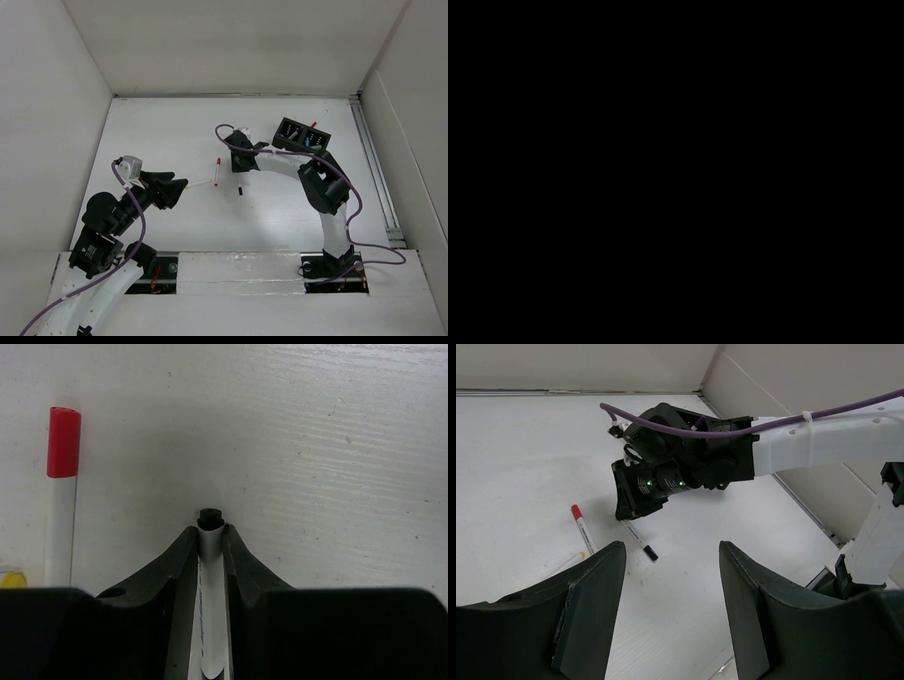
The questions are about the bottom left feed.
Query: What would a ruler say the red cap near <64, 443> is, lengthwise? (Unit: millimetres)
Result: Roughly 31 mm
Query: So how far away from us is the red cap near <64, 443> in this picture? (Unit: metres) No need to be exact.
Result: Roughly 0.14 m
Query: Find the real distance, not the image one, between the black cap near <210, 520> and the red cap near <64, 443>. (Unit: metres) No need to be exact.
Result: Roughly 0.07 m
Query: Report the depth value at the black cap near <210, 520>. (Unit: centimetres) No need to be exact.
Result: Roughly 14 cm
